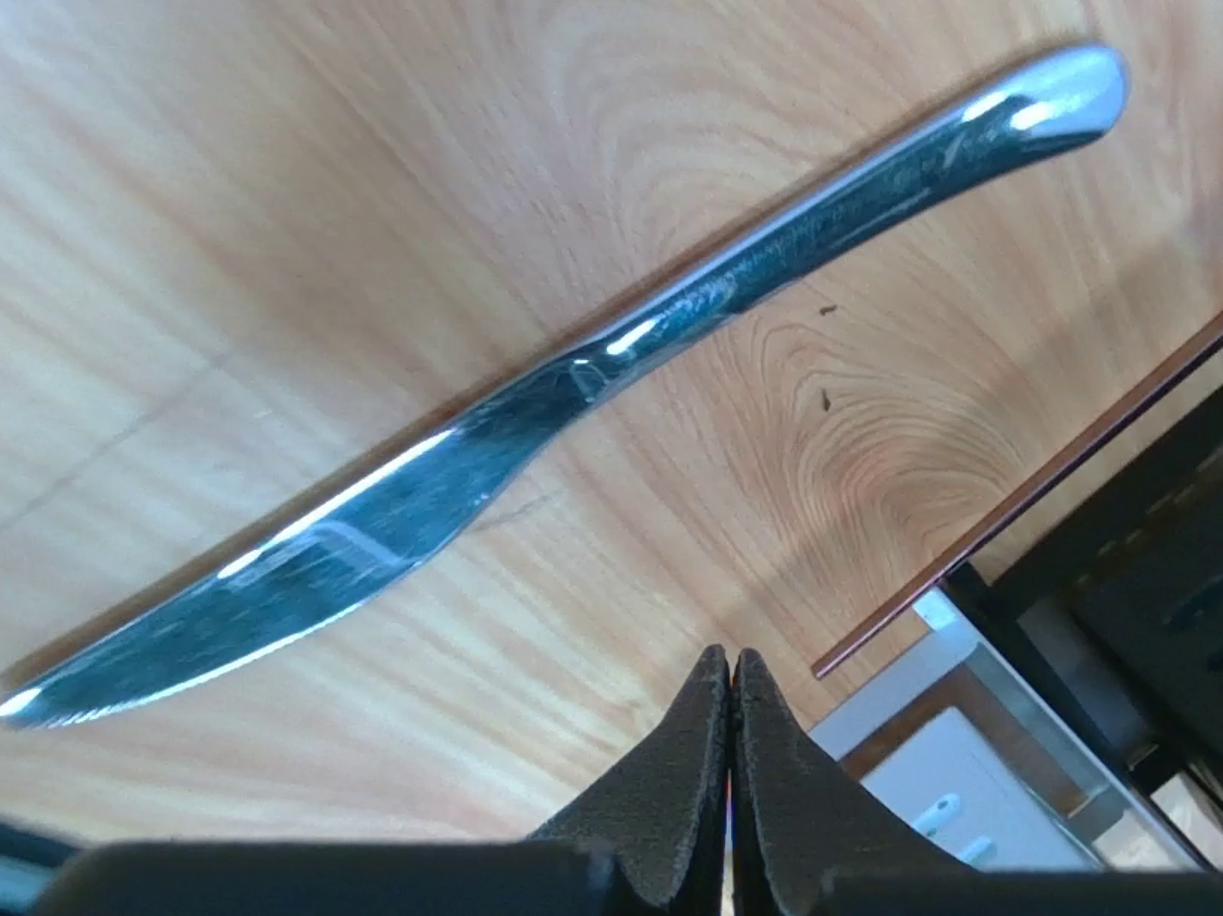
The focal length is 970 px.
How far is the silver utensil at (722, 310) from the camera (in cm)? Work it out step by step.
Actual size ≈ 22.4 cm
Opposite edges: (68, 723), (1119, 61)
Size in pixels = sqrt((1119 - 68)^2 + (723 - 61)^2) = 1242 px
Depth = focal length * actual size / size in pixels = 970 * 22.4 / 1242 = 17.5 cm
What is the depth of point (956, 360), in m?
0.207
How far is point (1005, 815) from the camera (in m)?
0.218
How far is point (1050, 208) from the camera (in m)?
0.193
